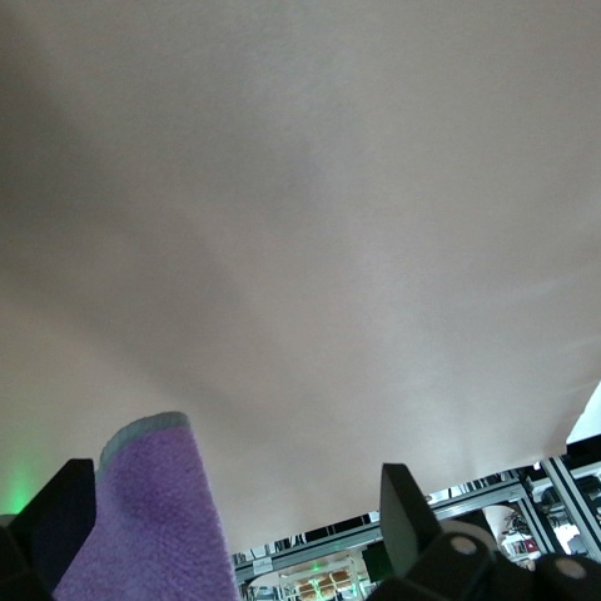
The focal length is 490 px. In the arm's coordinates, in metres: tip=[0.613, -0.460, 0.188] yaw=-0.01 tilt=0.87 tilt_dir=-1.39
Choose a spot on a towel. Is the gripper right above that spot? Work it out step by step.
Towel: at (147, 520)
Going straight down, the gripper lands at: (174, 153)
Error right in the image ≈ -0.040 m
Error up in the image ≈ -0.044 m
Image right, in the arm's axes = (cos(yaw), sin(yaw)) = (cos(-0.01), sin(-0.01)) = (1.000, -0.010)
Image up, in the arm's axes = (-sin(yaw), cos(yaw)) = (0.010, 1.000)
Move = error right · image right + error up · image up = -0.040 · (1.000, -0.010) + (-0.044) · (0.010, 1.000) = (-0.040, -0.044) m
Target = tip + move = (0.613, -0.460) + (-0.040, -0.044) = (0.573, -0.504) m
Distance to move = √((-0.040)² + (-0.044)²) = 0.059 m
Lined up (within 0.02 m)? 0.059 ≥ 0.02, so no
